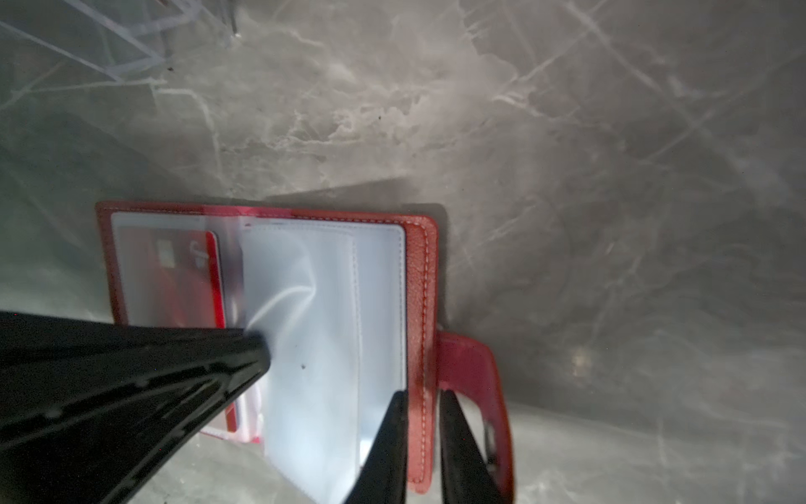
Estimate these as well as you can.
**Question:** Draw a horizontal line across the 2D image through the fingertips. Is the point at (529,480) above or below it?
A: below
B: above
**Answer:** A: below

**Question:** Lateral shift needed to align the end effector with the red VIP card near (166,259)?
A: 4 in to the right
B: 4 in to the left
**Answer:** B: 4 in to the left

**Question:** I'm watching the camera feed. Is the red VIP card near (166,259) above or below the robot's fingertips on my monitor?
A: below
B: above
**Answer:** B: above

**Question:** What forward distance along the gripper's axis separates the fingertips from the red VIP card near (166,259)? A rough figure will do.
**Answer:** 2 in.

